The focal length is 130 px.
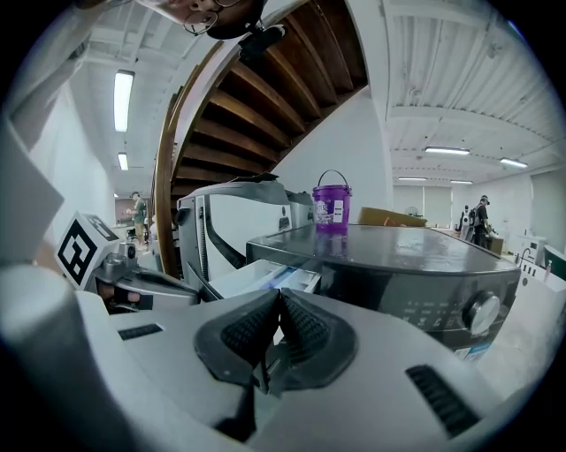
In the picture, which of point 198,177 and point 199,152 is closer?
point 199,152

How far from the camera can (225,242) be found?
0.57m

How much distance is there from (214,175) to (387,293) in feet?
6.02

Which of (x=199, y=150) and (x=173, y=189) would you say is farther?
(x=173, y=189)

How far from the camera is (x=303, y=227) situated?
578 millimetres

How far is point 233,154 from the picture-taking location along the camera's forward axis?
1.47 m

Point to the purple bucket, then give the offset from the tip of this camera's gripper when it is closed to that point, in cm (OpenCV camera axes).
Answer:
(332,202), offset (19.1, -13.3, 38.2)

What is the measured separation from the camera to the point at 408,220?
0.81m

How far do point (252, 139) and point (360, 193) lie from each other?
1.40m

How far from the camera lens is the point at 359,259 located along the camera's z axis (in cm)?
19.2

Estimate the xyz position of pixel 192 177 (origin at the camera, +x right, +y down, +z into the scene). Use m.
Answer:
(-1.023, -0.524, 1.281)

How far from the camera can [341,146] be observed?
4.574 ft

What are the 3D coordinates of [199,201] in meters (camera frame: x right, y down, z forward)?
(-0.427, -0.111, 0.607)

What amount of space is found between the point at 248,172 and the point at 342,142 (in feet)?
4.25

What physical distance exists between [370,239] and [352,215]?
1.30 m

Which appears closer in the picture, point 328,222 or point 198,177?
point 328,222

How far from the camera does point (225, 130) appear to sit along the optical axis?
3.601 feet

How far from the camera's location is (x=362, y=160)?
131.6 cm
